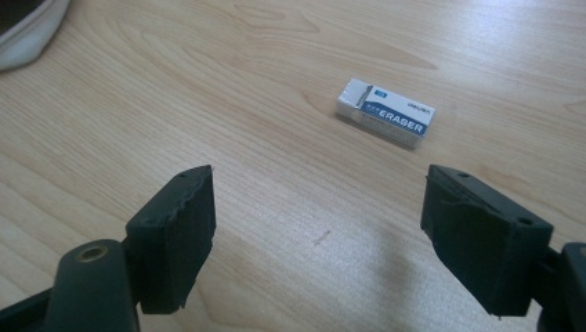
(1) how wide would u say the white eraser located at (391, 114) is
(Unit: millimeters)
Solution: 20 mm
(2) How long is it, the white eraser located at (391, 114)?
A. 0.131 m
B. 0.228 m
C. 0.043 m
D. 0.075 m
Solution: C
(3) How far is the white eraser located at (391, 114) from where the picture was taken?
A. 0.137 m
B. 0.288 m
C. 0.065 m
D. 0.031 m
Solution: A
